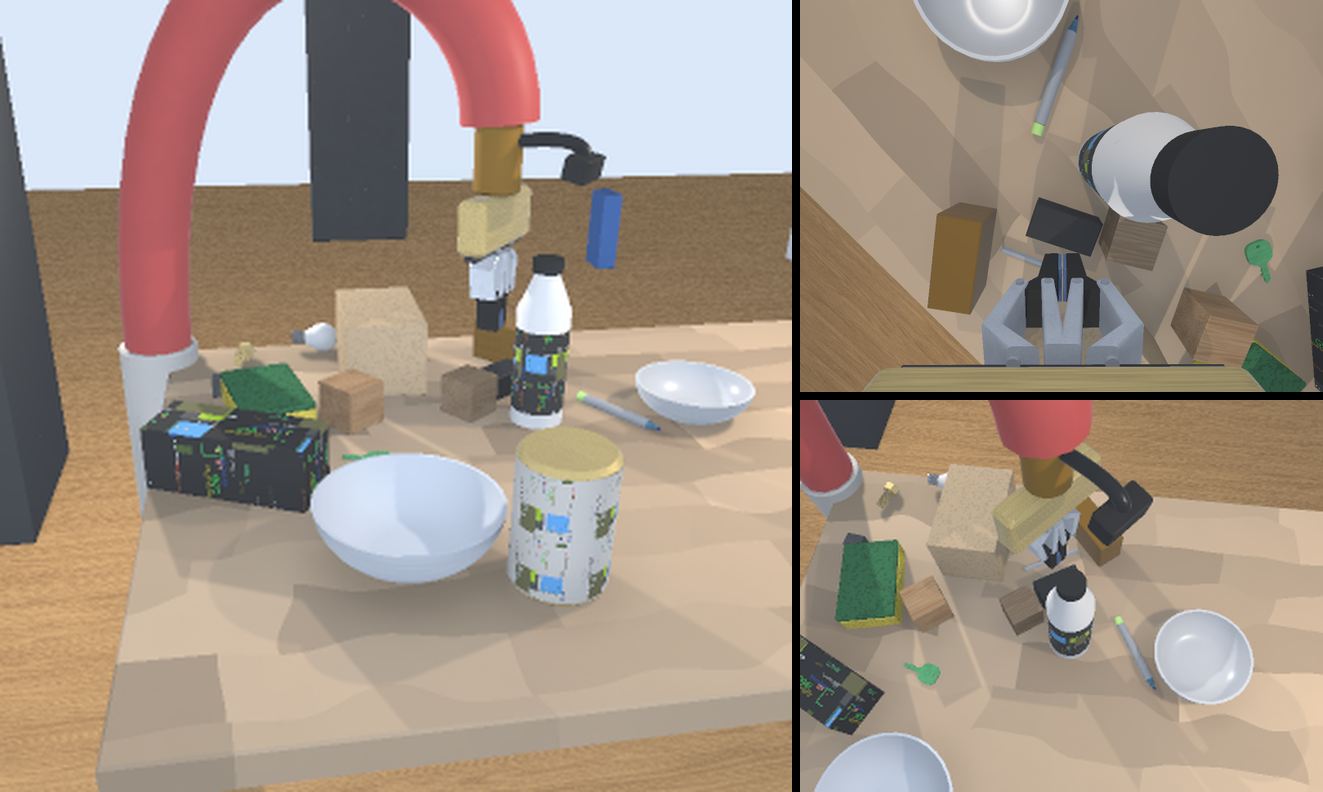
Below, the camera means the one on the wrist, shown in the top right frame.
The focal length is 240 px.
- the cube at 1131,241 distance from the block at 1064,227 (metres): 0.06
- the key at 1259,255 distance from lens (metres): 0.25
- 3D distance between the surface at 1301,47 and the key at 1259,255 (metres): 0.20
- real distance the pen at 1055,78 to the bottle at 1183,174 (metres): 0.18
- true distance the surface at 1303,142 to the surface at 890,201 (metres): 0.40
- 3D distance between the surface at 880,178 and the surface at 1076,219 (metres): 0.19
